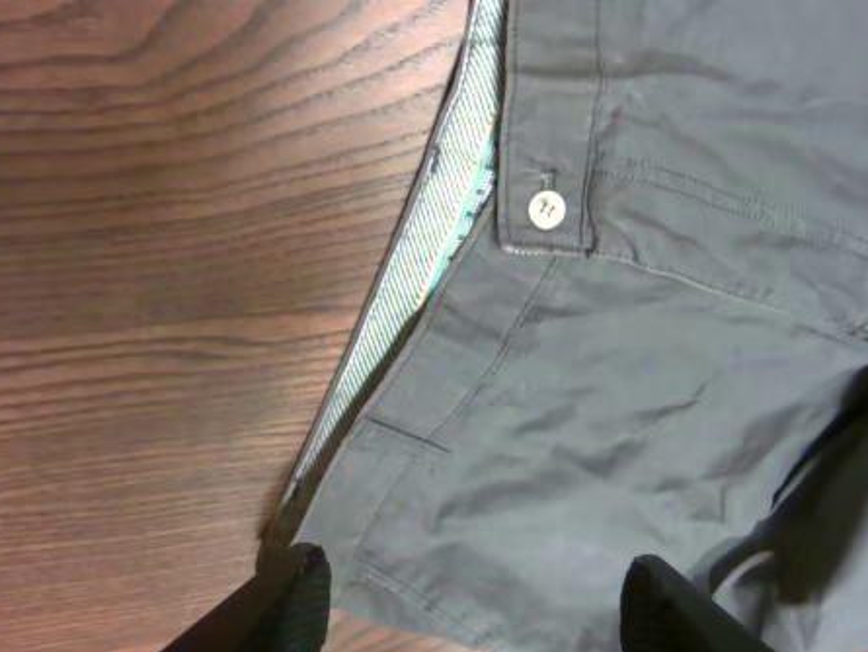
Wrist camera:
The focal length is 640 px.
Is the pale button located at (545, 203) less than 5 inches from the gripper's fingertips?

Nope

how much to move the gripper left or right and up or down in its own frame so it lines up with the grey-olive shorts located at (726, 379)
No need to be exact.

13 centimeters right and 8 centimeters down

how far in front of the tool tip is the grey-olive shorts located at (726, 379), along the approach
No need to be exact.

21 centimeters

